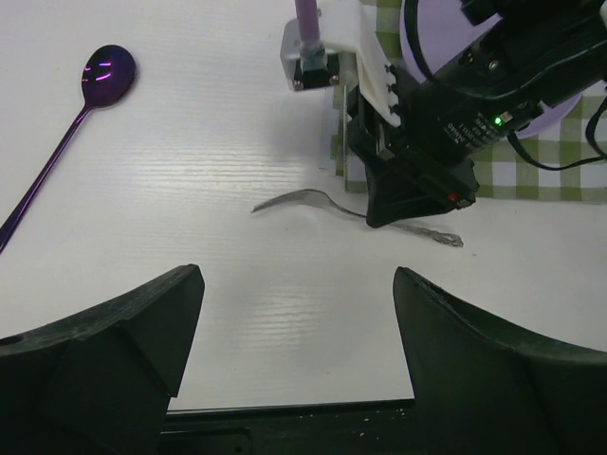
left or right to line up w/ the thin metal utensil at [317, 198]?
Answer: right
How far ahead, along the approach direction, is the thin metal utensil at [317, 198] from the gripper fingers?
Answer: 16.2cm
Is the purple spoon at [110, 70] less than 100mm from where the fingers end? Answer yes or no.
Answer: no
